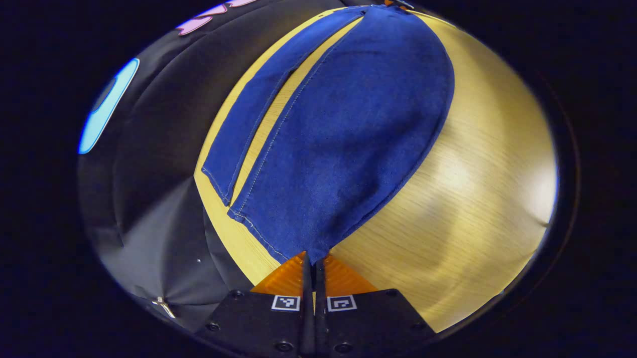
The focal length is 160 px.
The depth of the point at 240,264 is 8.2 inches.
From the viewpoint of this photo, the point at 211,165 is 12.9 inches away.
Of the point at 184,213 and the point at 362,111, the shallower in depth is the point at 362,111.
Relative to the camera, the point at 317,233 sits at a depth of 5.1 inches.
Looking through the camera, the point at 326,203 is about 5.2 inches away.
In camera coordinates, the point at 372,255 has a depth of 4.5 inches.
